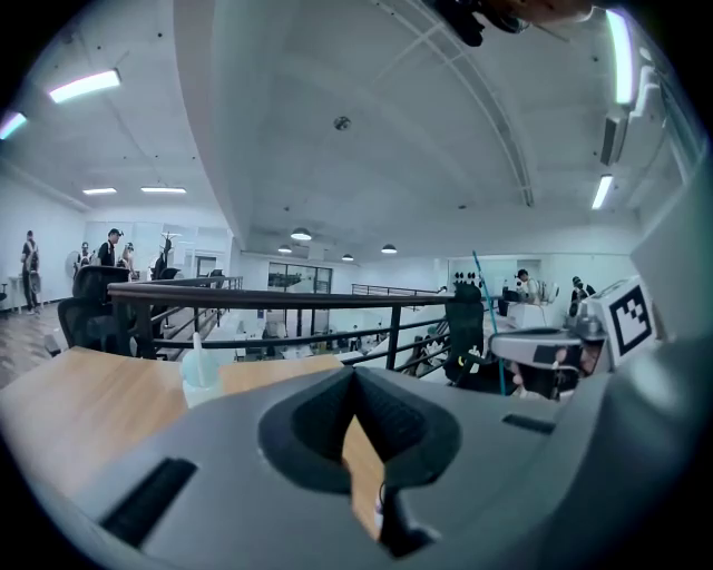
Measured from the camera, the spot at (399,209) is 4.8 metres away.
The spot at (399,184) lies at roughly 3.6 metres from the camera.
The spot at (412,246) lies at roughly 6.1 metres from the camera.
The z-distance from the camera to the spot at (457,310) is 1.3 metres.
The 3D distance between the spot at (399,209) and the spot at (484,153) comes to 2.9 metres.
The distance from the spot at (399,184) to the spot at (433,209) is 1.7 metres.
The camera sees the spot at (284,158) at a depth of 2.7 metres.
